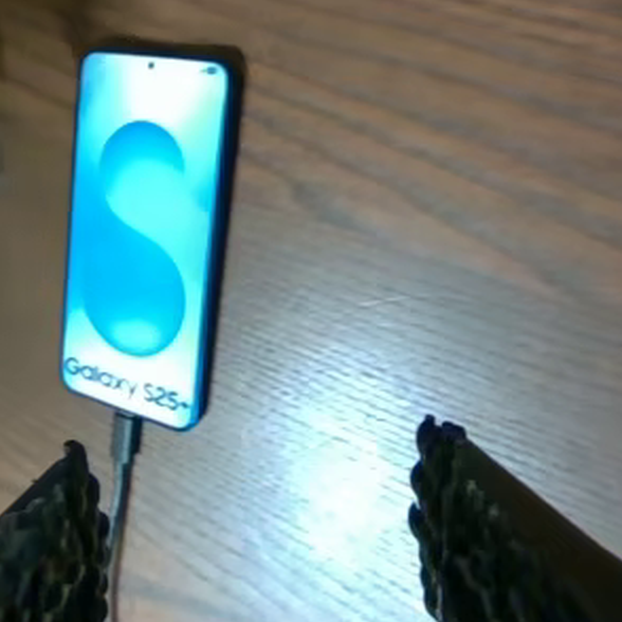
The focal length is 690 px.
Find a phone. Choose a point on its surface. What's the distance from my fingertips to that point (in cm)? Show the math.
Where the fingertips would meet: pixel (233, 502), depth ≈ 9.5 cm
Phone: pixel (159, 102), depth ≈ 27.8 cm
Forward = object depth - fingertip depth = 27.8 - 9.5 = 18.3 cm
Right of the fingertips ≈ -3.0 cm
Down from the fingertips ≈ -9.5 cm
Distance = sqrt(forward^2 + right^2 + down^2) = sqrt(18.3^2 + (-3.0)^2 + (-9.5)^2) = 20.8 cm
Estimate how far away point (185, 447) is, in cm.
30.7
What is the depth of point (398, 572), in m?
0.27
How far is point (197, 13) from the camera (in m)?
0.28
